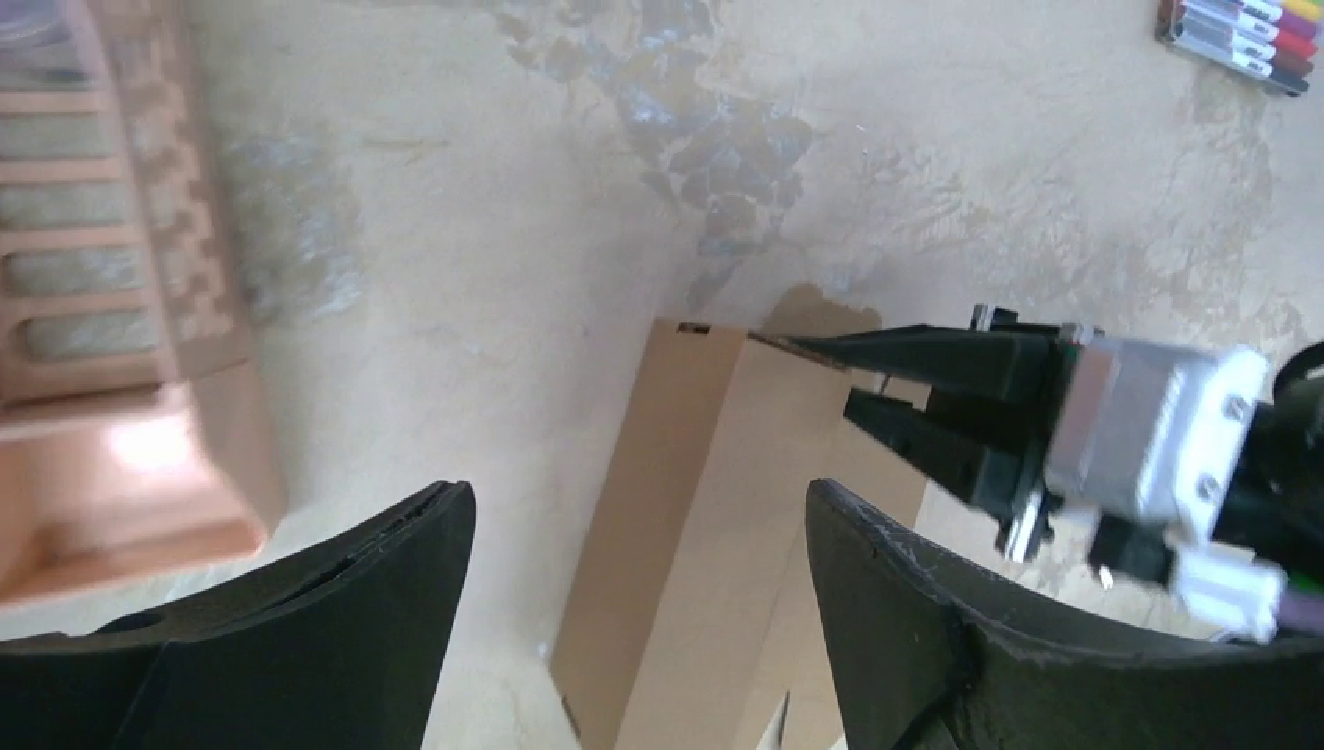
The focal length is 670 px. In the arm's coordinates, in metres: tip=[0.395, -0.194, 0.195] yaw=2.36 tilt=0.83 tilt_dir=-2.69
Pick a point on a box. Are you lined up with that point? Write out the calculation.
Box: pixel (687, 649)
Where the gripper would land if lowered vertically: (522, 412)
Error right in the picture: about 0.049 m
Error up in the picture: about -0.082 m
Picture right, in the arm's axes = (cos(yaw), sin(yaw)) = (cos(2.36), sin(2.36)) = (-0.710, 0.704)
Picture up, in the arm's axes = (-sin(yaw), cos(yaw)) = (-0.704, -0.710)
Move = error right * picture right + error up * picture up = 0.049 * (-0.710, 0.704) + (-0.082) * (-0.704, -0.710) = (0.023, 0.093) m
Target = tip + move = (0.395, -0.194) + (0.023, 0.093) = (0.418, -0.101) m
Length of the move = sqrt(0.023^2 + 0.093^2) = 0.096 m
Lined up (within 0.02 m)? 0.096 >= 0.02, so no
